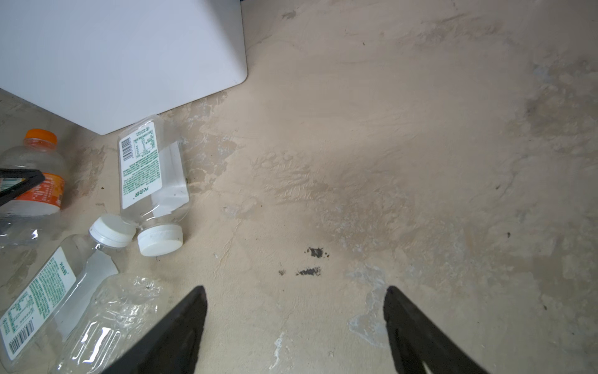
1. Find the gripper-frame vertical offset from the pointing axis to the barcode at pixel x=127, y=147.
up by 1.0 cm
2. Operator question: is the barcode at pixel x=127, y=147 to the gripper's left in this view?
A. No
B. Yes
B.
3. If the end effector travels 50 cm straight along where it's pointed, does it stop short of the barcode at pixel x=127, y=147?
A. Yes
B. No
B.
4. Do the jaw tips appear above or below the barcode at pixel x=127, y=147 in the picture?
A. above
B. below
B.
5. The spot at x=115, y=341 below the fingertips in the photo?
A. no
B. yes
B.
